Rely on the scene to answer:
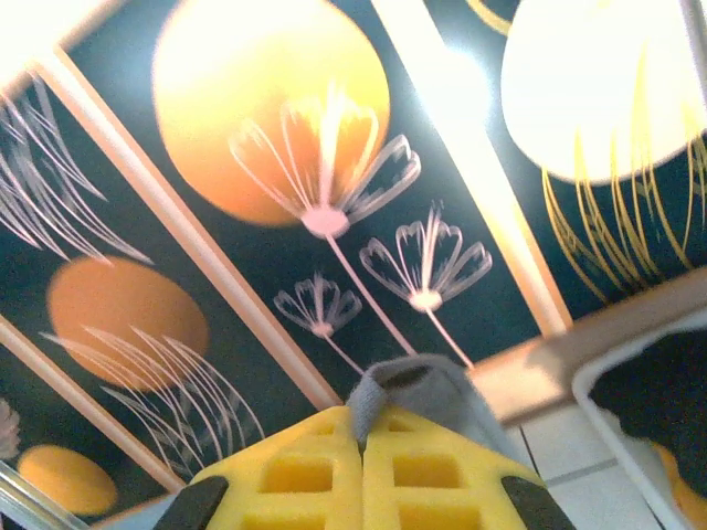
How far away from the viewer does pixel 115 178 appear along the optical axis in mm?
531

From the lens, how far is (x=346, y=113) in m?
0.486

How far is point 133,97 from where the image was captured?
0.488 metres

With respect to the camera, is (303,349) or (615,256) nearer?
(615,256)

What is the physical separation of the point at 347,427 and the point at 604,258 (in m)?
0.571

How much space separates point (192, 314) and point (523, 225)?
0.458 metres

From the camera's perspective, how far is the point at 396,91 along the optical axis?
474 millimetres

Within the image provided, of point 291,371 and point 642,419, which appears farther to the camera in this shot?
point 291,371

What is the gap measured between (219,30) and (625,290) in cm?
58.2

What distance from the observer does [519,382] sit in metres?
0.636

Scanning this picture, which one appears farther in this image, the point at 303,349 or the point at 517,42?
the point at 303,349

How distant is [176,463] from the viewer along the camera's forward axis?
0.750m

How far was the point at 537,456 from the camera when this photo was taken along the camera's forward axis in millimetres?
589

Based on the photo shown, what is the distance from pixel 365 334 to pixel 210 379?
0.252m

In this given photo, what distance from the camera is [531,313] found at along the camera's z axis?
58.9 cm

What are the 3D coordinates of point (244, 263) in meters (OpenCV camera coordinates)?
(-0.143, -0.008, 0.575)

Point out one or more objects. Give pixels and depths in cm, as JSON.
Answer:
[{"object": "white plastic bin", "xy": [625, 451], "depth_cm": 42.9}]

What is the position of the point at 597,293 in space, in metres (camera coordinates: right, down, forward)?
(0.321, 0.031, 0.570)
